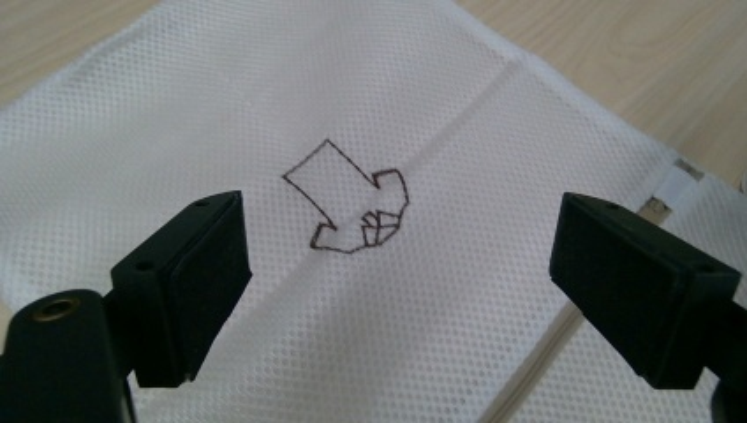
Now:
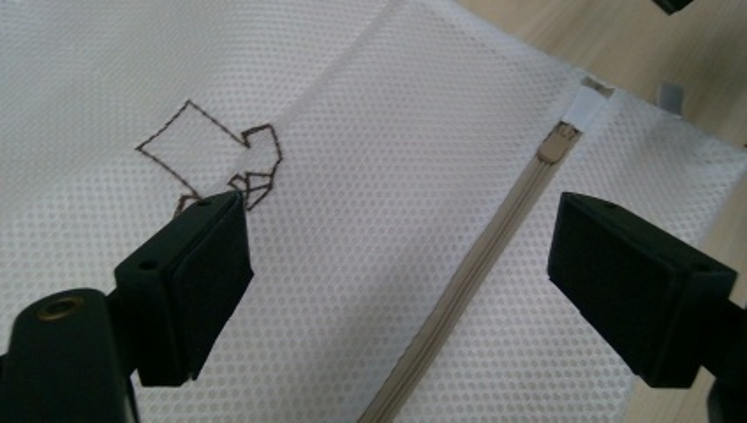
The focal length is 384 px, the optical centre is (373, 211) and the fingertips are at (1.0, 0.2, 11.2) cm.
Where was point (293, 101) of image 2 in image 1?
[417, 150]
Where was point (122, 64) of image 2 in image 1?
[270, 99]
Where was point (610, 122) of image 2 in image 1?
[698, 203]
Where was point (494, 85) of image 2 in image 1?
[594, 157]
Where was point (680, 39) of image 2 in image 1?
out of view
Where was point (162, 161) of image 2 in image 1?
[303, 190]
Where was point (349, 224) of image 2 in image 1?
[464, 268]
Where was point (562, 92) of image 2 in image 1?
[655, 170]
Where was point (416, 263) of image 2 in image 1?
[519, 309]
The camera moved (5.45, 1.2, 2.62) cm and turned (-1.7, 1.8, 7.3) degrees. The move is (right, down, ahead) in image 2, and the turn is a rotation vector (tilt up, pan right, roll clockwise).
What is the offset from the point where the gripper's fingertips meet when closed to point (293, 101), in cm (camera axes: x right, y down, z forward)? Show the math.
Same point in image 1: (417, 150)
Lens distortion: small
With the camera's turn undone = (417, 150) rotated by (1.7, -1.8, -7.3) degrees = (396, 134)
Shift in x = 396 − 293 = 103 px
Pixels from centre = 396 − 373 = 23 px
Depth = (focal length × move right − pixels from centre × move ahead) ÷ shift = (384 × 5.45 − 23 × 2.62) ÷ 103 = (2092.8 − 60.26) ÷ 103 = 2032.54 ÷ 103 = 19.7 cm
Right of the camera = (x − centre x) × depth ÷ focal length = (293 − 373) × 19.7 ÷ 384 = -4.1 cm
Down from the camera = (y − centre y) × depth ÷ focal length = (101 − 211) × 19.7 ÷ 384 = -5.6 cm
From the fingertips = (right, down, depth) − fingertips = (-4.1, -5.6, 19.7) − (1.0, 0.2, 11.2) = (-5.1, -5.8, 8.5) cm
Between the fingers? no
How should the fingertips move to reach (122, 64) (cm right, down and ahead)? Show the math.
Same point in image 1: (270, 99)
Lens distortion: small
With the camera's turn undone = (270, 99) rotated by (1.7, -1.8, -7.3) degrees = (242, 101)
Shift in x = 242 − 122 = 120 px
Pixels from centre = 242 − 373 = -131 px
Depth = (focal length × move right − pixels from centre × move ahead) ÷ shift = (384 × 5.45 − (-131) × 2.62) ÷ 120 = (2092.8 − (-343.22)) ÷ 120 = 2436.02 ÷ 120 = 20.3 cm
Right of the camera ≈ -13.5 cm
Down from the camera ≈ -7.9 cm
From the fingertips = (right, down, depth) − fingertips = (-13.5, -7.9, 20.3) − (1.0, 0.2, 11.2) = (-14.5, -8.1, 9.1) cm
Between the fingers? no
